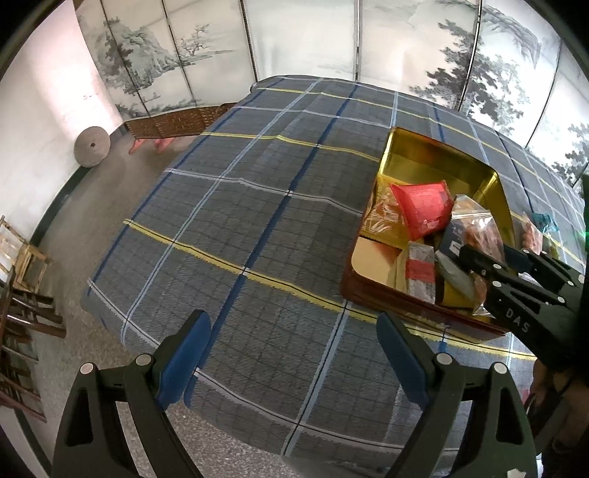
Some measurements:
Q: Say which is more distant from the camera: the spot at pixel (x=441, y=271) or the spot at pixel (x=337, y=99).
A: the spot at pixel (x=337, y=99)
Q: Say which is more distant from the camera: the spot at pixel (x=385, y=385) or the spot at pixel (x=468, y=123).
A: the spot at pixel (x=468, y=123)
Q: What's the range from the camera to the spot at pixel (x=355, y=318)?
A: 18.8 centimetres
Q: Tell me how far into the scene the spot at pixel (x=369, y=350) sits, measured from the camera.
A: 17.3 centimetres
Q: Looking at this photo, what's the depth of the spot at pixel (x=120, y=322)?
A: 19.4 centimetres
